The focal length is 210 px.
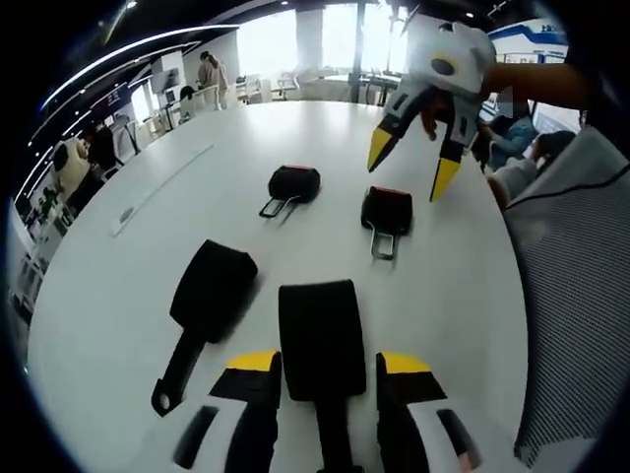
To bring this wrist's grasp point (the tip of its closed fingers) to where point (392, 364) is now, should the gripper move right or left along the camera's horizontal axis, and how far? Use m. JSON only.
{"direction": "right", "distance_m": 0.030}

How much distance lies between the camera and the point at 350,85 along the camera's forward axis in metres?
0.658

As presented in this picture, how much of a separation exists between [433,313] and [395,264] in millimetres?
52

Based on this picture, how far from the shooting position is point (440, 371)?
11.1 cm

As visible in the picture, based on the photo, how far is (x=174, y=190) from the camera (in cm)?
25.5

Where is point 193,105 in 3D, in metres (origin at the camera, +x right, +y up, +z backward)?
(-1.532, 1.697, -1.585)

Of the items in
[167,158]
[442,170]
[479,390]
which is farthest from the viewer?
[167,158]

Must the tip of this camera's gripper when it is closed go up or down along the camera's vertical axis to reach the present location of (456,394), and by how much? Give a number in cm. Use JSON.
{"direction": "down", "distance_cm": 3.9}

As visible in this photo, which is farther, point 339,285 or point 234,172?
point 234,172

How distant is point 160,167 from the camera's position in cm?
33.1

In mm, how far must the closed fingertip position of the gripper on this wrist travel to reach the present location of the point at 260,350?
49

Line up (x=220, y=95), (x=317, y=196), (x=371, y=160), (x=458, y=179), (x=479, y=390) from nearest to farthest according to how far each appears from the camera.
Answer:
(x=479, y=390), (x=371, y=160), (x=317, y=196), (x=458, y=179), (x=220, y=95)

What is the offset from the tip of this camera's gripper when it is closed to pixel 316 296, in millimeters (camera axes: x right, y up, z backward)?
(-9, 33, -5)

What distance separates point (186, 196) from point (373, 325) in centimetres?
28.5

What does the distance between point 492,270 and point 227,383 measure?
227 mm

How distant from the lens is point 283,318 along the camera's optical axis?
0.112 metres

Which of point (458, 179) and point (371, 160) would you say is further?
point (458, 179)

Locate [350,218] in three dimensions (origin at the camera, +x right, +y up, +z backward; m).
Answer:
(0.024, 0.034, -0.200)

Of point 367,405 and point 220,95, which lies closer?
point 367,405

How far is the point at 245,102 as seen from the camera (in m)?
2.686

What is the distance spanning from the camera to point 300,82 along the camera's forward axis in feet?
7.531

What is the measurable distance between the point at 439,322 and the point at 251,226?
0.188m

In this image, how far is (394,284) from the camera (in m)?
0.155

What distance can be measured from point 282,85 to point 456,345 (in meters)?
3.631

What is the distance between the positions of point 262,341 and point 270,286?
4.4 cm

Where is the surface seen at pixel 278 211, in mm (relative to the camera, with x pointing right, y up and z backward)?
(-48, 42, -204)

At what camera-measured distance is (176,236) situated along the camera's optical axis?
19.2 centimetres
